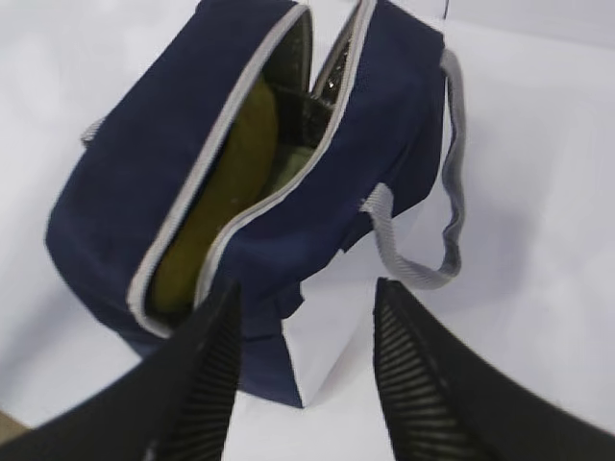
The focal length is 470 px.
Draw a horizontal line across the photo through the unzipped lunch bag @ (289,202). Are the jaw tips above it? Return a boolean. false
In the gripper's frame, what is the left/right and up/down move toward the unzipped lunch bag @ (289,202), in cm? left 0.6, down 2.4
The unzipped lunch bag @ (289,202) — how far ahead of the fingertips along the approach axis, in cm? 12.8
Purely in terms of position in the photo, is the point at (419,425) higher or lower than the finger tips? lower
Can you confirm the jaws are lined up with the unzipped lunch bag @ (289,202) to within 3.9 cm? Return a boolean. true
